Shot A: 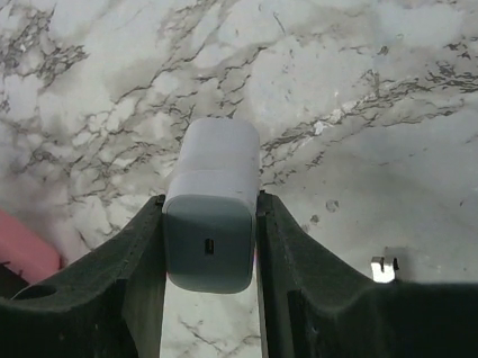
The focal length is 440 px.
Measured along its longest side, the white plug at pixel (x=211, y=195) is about 2 in.
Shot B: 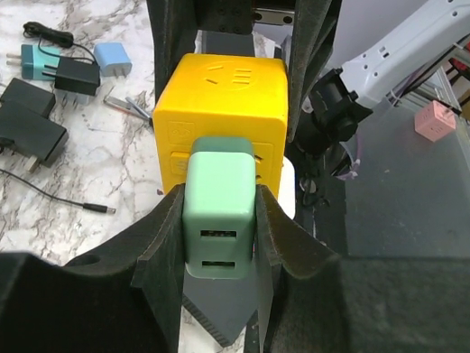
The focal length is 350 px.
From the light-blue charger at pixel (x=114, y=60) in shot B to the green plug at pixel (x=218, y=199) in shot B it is 17 in.
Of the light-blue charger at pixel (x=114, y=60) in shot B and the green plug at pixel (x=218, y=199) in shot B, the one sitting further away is the light-blue charger.
